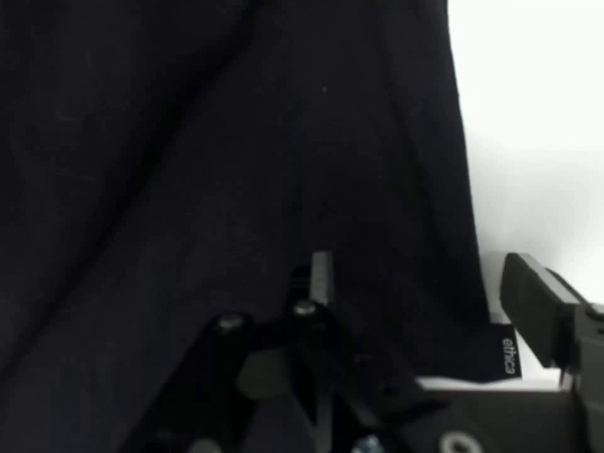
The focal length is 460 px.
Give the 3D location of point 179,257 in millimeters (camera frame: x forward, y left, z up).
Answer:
(190, 49, -12)

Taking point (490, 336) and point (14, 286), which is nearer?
point (490, 336)

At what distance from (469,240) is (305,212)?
5.9 cm

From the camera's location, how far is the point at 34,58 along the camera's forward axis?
17.1 centimetres

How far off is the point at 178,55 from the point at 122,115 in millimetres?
30

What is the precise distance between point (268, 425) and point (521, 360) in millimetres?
103

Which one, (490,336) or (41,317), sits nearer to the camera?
(490,336)

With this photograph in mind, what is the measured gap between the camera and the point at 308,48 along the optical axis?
6.33 inches

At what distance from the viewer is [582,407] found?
0.078 meters

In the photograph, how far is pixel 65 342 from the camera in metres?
0.216

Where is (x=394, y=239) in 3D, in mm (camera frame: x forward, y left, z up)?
(164, -33, -5)

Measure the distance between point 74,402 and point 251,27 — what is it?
18.6 centimetres

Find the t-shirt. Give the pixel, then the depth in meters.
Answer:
[369,207], 0.163 meters

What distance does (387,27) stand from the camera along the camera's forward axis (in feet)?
0.499

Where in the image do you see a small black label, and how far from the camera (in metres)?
(508, 355), 0.165 metres

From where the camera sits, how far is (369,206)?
163 mm

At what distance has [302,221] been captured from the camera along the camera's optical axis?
6.81 inches

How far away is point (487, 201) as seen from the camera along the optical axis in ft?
0.514
